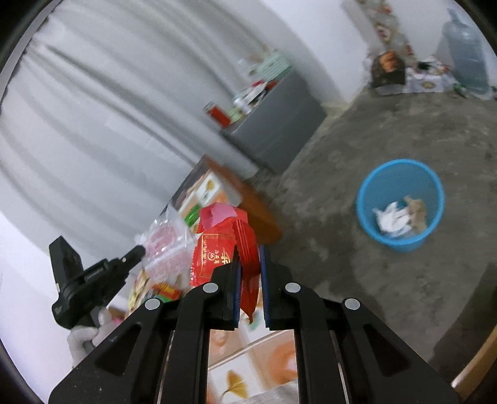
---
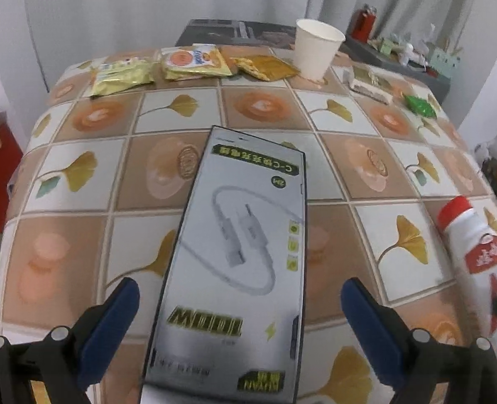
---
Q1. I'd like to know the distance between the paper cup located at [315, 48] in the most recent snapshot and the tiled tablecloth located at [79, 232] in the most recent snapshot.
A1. 35.9 centimetres.

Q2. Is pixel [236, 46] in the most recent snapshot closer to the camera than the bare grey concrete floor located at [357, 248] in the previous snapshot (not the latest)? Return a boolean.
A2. True

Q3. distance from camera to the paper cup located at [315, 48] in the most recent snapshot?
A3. 30.8 centimetres.

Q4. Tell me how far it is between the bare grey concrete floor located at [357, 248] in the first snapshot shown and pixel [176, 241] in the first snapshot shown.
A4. 62.3 centimetres.

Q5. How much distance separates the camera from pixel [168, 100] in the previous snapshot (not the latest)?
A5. 89.5 centimetres.

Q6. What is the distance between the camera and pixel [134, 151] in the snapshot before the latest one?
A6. 102.8 centimetres.

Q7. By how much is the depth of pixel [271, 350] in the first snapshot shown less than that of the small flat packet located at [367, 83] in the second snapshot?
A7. 16.5 centimetres.

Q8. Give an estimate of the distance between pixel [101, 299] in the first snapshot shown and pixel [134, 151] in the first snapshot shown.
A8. 110.7 centimetres.

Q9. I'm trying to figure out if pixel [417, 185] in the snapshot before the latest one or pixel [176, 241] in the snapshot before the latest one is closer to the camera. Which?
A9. Pixel [176, 241] in the snapshot before the latest one.

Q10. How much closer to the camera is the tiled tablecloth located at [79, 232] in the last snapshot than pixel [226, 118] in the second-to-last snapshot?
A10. 94.4 centimetres.

